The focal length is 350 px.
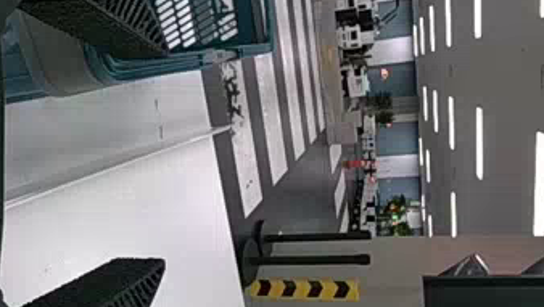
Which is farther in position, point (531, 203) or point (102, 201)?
point (531, 203)

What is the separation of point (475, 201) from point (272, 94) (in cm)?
494.2

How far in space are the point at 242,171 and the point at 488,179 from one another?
4.664 metres

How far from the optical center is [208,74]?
2225 millimetres

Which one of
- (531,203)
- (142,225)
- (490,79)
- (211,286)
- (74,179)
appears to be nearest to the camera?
(74,179)

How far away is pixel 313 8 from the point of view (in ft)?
19.721

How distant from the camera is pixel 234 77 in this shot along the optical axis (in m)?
2.600

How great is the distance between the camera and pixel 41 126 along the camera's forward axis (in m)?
0.319

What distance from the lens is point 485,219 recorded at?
569.4cm

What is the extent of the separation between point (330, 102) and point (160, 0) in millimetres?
6535

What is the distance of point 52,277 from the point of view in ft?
1.018

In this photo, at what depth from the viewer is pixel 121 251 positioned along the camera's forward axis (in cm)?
38.8

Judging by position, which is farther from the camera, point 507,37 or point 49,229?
point 507,37

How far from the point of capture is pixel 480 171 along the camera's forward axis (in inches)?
229.44

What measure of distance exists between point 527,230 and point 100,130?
16.400ft

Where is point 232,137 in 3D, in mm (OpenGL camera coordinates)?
(-274, 114, -2503)

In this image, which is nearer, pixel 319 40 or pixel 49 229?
pixel 49 229

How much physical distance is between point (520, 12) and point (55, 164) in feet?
16.294

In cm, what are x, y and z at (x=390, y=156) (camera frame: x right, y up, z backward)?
(414.4, -11.1, -1194.8)

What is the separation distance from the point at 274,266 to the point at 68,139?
253.1cm

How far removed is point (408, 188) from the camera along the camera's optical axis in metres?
11.565

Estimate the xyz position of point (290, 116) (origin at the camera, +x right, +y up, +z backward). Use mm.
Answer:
(222, 430, -4068)

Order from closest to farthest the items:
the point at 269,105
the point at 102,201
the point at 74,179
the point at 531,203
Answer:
the point at 74,179 → the point at 102,201 → the point at 269,105 → the point at 531,203
